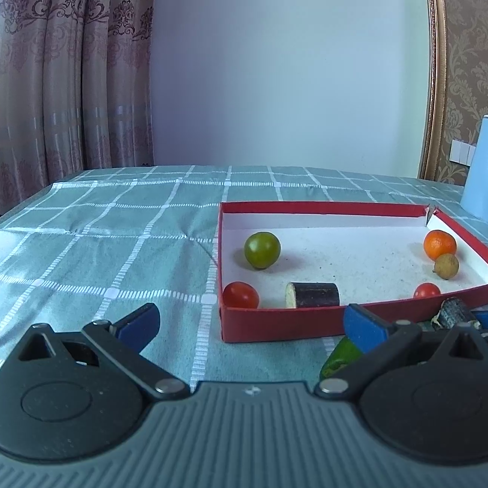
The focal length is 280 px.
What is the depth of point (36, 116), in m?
0.595
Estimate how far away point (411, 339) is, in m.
0.077
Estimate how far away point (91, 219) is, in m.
0.356
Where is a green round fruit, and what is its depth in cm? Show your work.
Position in the image: (263, 246)
Edge pixels: (252, 234), (272, 264)
Apparent span = sqrt((272 - 252)**2 + (264 - 234)**2) = 36 px
Physical span ~ 3.3 cm
Distance from the camera = focal length * physical span / apparent span = 280 * 3.3 / 36 = 25.7 cm
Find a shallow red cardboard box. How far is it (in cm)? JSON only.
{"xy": [363, 248], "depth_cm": 30.9}
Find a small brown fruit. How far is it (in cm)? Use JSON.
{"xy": [446, 265], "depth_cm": 24.8}
